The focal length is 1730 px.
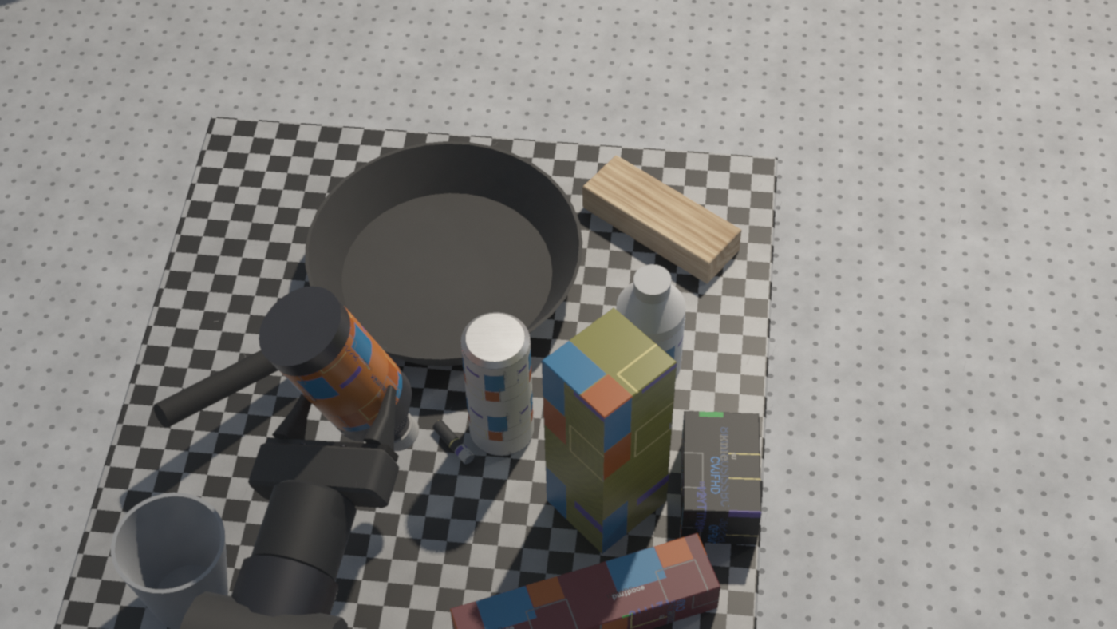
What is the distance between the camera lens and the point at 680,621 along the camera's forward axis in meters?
1.328

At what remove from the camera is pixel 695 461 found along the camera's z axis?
1352 millimetres

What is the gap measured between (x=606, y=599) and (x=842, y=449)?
930 millimetres

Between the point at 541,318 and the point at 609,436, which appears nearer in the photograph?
the point at 609,436

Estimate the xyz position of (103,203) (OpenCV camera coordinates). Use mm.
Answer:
(-639, -155, 2424)

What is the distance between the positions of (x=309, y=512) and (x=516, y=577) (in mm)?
220

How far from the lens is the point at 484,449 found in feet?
4.631

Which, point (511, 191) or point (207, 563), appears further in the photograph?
point (511, 191)

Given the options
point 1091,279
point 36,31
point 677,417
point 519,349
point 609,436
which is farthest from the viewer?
point 36,31

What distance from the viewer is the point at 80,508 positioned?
2.135 m

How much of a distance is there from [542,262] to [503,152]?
0.355ft

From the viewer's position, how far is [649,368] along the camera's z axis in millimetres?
1227

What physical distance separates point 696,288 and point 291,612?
20.29 inches

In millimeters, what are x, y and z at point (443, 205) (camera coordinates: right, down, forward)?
(-105, -99, 1571)

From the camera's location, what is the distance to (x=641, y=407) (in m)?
1.237

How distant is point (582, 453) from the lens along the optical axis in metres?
1.273

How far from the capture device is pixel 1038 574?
2065 millimetres
